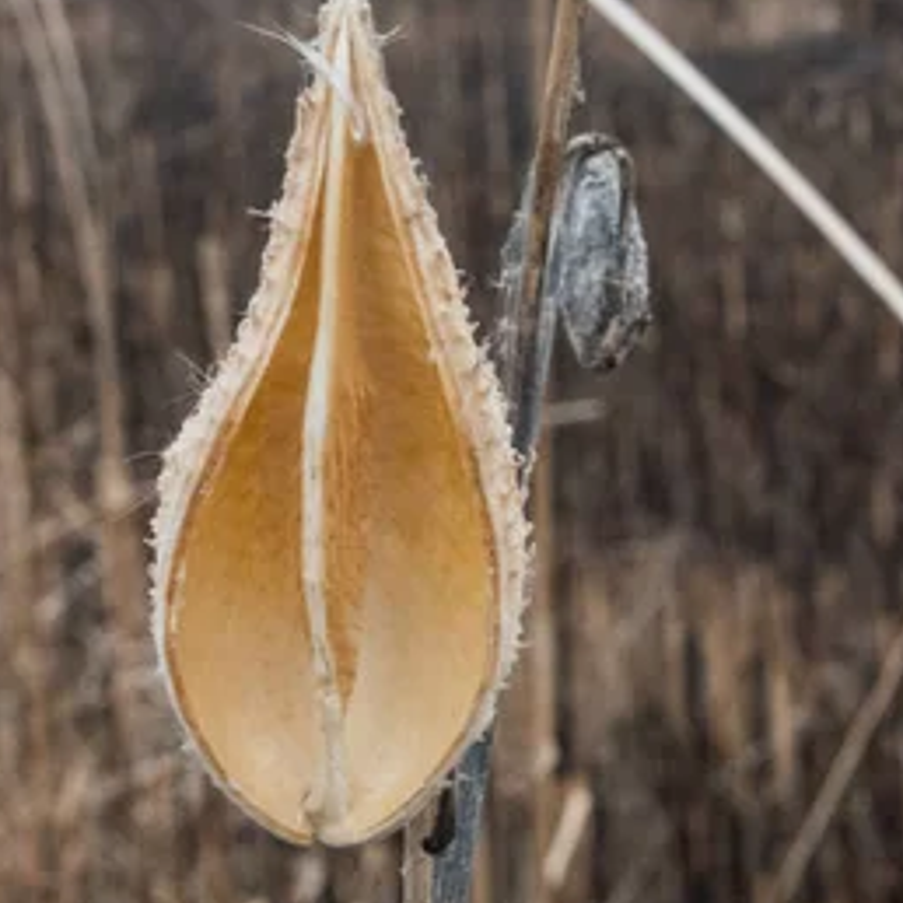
**Question:** Please tell me the depth of the dry milkweed seed pod @ (344, 491) as seen from the camera. (in centimetres) Leave out the unit.
**Answer:** 37.5

**Question:** how far is it the thin twig @ (453, 813) to the dry milkweed seed pod @ (344, 491)
(in centimetres) Leave out the unit.
**Answer:** 4.5

**Question:** What's the z-distance of the thin twig @ (453, 813) from the camera (centimetres)? Leave out the unit.
**Answer:** 39.0

**Question:** For this image, determine the depth of the spot at (330, 530). (in centimetres) Leave out the unit.
**Answer:** 37.3

**Question:** Give me the depth of the spot at (271, 670). (in centimetres) Leave out the unit.
**Answer:** 37.9

**Question:** Find the distance between the spot at (337, 446) and the camera. (in centimetres) Leave out the unit.
**Answer:** 37.3

**Question:** What's the range from the camera to the spot at (467, 477) (centimetres)? Leave out the unit.
**Answer:** 36.6

